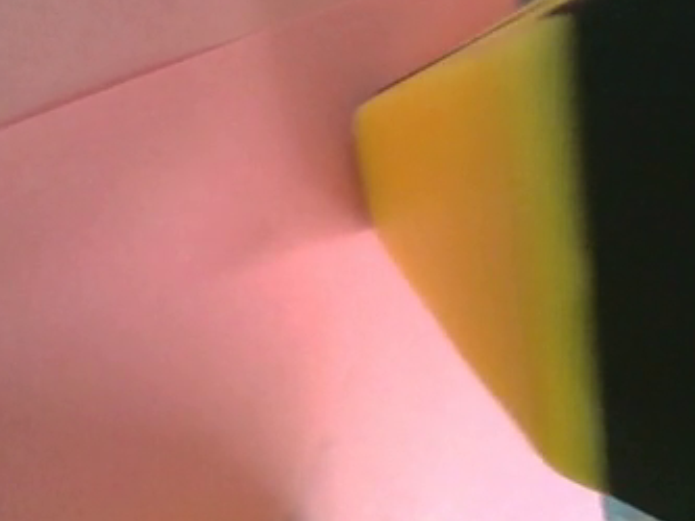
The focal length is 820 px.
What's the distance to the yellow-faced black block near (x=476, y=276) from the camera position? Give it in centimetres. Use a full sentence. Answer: The yellow-faced black block near (x=476, y=276) lies at roughly 6.6 cm from the camera.
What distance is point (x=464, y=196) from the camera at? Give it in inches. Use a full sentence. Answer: From the viewpoint of this photo, point (x=464, y=196) is 2.5 in away.
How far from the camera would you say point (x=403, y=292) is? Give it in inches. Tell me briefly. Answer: From the lens, point (x=403, y=292) is about 3.7 in away.
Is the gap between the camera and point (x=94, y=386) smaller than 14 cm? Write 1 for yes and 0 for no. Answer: 1
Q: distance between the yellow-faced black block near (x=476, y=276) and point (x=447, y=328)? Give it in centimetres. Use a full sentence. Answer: A straight line from the yellow-faced black block near (x=476, y=276) to point (x=447, y=328) would be 1.1 cm long.
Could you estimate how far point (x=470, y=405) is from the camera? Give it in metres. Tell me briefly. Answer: The range from the camera to point (x=470, y=405) is 0.105 m.
